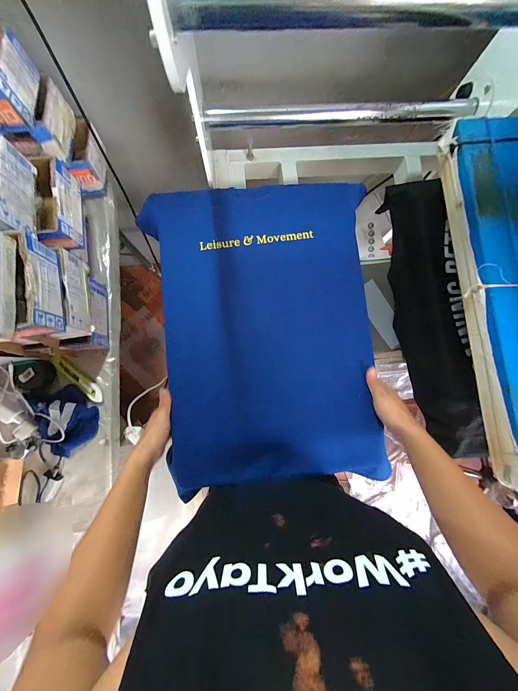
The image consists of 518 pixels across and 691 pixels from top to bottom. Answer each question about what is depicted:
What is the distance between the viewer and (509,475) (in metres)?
0.381

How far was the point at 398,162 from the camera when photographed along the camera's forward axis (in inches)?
27.35

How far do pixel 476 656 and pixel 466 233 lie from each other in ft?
1.675

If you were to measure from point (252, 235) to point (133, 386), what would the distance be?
1141mm

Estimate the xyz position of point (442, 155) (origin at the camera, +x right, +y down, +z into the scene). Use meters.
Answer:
(0.334, -0.345, 0.447)

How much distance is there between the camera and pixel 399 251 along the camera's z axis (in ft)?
1.881

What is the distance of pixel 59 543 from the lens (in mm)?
553

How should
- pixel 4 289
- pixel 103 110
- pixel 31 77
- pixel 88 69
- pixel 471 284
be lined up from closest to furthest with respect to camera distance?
pixel 4 289, pixel 471 284, pixel 31 77, pixel 88 69, pixel 103 110

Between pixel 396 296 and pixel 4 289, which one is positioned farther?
pixel 396 296

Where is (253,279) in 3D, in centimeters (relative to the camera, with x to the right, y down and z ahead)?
(-1.2, -13.4, 50.0)

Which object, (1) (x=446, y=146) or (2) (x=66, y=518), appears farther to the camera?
(2) (x=66, y=518)

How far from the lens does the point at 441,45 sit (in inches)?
21.20

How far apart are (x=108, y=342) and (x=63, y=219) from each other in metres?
0.268

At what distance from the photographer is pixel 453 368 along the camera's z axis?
493mm

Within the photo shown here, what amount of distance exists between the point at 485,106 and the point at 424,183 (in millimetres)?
182

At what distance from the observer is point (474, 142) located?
1.354 ft

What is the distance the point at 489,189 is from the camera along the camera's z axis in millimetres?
409

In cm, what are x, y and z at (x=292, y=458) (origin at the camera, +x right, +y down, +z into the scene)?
(6.6, 22.0, 48.1)

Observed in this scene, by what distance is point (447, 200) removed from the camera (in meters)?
0.453

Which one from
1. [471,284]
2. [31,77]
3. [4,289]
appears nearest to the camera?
[4,289]

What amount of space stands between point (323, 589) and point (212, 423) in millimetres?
311

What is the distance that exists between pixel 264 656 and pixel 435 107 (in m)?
0.872

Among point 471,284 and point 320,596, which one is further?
point 471,284
